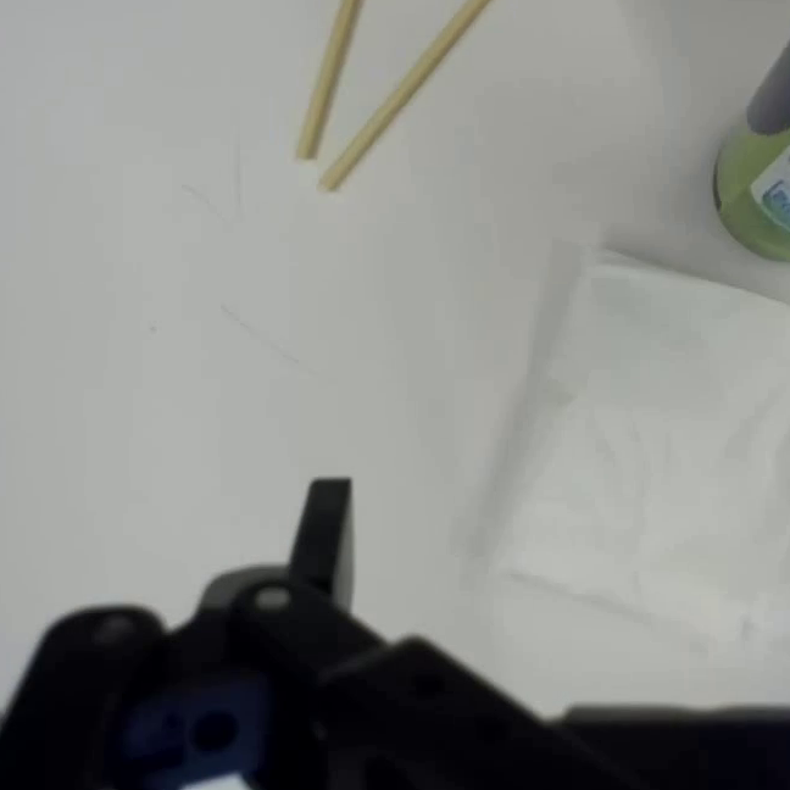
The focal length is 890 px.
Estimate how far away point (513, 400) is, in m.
0.309
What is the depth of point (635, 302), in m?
0.300
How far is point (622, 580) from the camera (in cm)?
30.7
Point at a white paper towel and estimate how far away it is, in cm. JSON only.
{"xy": [716, 400], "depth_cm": 29.7}
